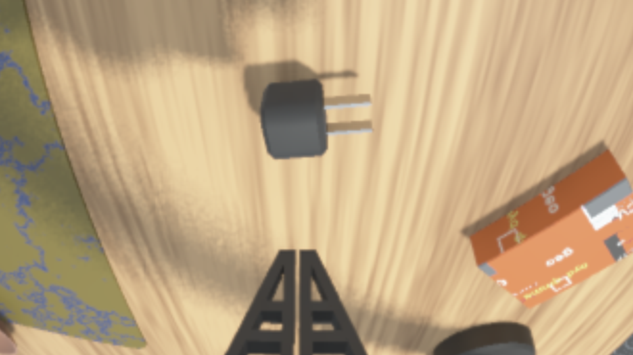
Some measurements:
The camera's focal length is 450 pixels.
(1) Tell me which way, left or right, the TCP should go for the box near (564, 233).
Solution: Easy: right.
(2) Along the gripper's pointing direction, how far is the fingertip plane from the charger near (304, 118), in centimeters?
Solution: It's 5.3 centimeters.
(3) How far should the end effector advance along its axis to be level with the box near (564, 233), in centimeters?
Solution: 5.3 centimeters in the pointing direction.
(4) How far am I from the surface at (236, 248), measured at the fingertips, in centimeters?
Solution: The surface at (236, 248) is 13.7 centimeters away.
